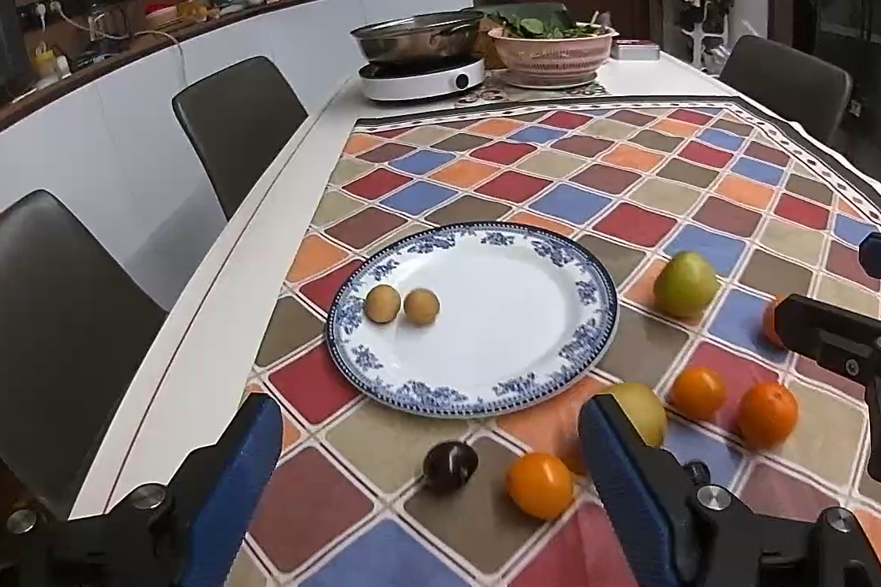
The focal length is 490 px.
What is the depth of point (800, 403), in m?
0.243
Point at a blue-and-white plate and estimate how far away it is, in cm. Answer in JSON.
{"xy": [529, 306], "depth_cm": 36.4}
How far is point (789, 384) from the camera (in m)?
0.257
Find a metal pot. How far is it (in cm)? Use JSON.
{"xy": [429, 35], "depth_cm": 77.6}
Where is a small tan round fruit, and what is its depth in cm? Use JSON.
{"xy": [385, 299], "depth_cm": 36.6}
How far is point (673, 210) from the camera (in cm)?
45.0
